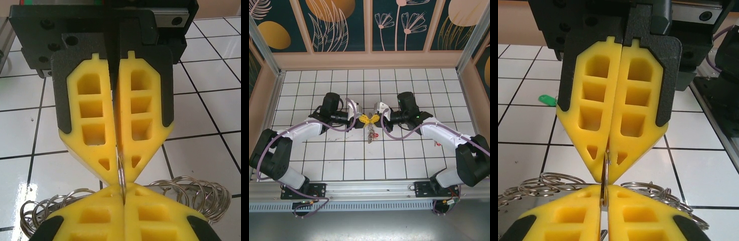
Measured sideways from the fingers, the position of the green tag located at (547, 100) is 117 millimetres to the left.
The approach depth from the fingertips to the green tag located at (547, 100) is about 317 millimetres.
